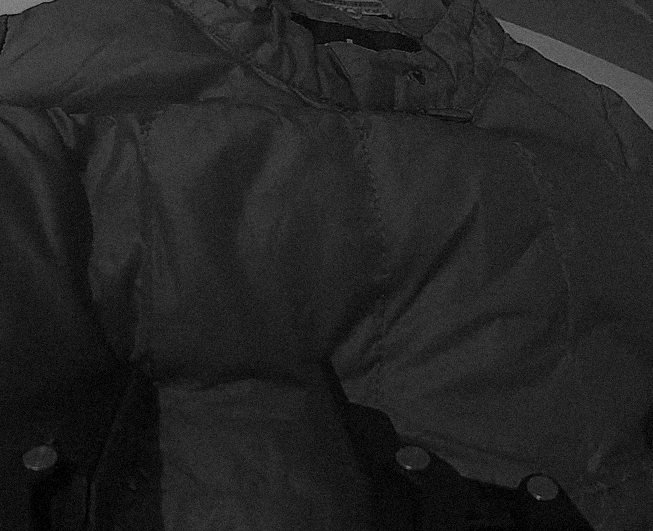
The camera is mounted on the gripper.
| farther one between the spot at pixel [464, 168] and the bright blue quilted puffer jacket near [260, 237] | The spot at pixel [464, 168] |
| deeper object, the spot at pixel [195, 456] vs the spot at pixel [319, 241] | The spot at pixel [319, 241] |
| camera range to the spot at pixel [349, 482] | 3.2 inches |
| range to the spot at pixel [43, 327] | 3.5 inches |
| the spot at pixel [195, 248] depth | 4.4 inches |
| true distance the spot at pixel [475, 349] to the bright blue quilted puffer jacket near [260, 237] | 2.7 inches |
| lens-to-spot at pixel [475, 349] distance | 5.0 inches |
